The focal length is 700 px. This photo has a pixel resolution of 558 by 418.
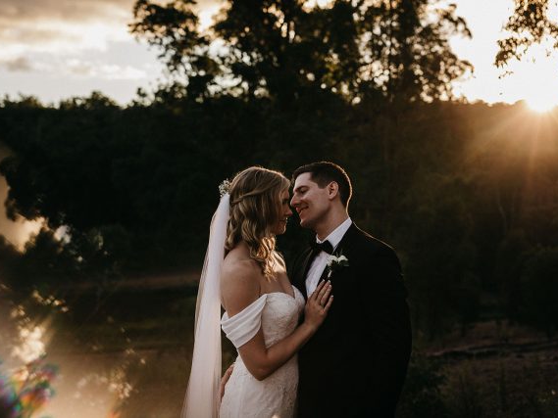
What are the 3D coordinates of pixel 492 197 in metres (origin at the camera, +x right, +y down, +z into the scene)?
(11.19, -0.62, 36.35)

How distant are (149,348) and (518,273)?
43.3 ft

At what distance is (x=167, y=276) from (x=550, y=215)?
18.9 meters

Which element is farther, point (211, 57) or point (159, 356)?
point (211, 57)

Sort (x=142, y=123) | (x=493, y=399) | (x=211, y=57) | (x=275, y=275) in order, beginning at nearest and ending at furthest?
(x=275, y=275)
(x=493, y=399)
(x=211, y=57)
(x=142, y=123)

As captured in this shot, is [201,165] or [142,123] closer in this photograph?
[201,165]

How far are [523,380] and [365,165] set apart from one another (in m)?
7.12

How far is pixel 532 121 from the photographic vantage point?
26.0 meters

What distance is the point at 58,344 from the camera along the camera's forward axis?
7.64 m

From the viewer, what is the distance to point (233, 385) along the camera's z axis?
4.80 meters

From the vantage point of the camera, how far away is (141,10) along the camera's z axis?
67.1ft

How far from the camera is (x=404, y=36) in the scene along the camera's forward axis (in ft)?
64.5

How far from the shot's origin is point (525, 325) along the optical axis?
23.3m

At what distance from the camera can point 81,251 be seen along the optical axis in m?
8.25

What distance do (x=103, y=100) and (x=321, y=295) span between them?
60367mm

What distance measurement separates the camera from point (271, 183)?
15.3 feet

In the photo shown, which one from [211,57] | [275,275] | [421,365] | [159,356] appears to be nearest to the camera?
[275,275]

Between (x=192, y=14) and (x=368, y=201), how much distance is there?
25.9ft

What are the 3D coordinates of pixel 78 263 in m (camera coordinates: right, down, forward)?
(-2.31, 0.64, 8.08)

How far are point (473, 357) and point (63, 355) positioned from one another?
13.3 m

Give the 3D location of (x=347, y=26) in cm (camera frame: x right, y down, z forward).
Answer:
(197, -523, 1995)

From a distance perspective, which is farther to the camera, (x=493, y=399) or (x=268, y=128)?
(x=268, y=128)

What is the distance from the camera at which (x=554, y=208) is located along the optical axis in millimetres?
13234
